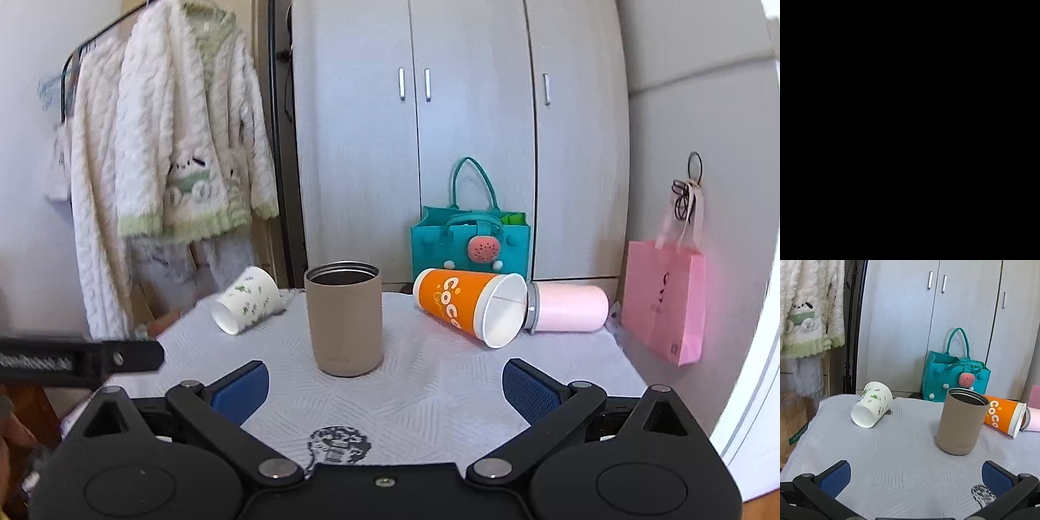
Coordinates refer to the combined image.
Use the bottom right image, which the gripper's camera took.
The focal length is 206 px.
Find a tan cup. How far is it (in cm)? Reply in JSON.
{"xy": [960, 423], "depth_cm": 32.7}
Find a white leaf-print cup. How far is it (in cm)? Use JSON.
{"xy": [871, 407], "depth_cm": 37.2}
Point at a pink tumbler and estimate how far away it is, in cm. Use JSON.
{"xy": [1038, 423], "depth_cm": 46.9}
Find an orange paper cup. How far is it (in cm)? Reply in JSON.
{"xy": [1003, 416], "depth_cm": 43.0}
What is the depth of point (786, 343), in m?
0.556
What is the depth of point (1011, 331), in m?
1.019
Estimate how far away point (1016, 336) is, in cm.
103.8
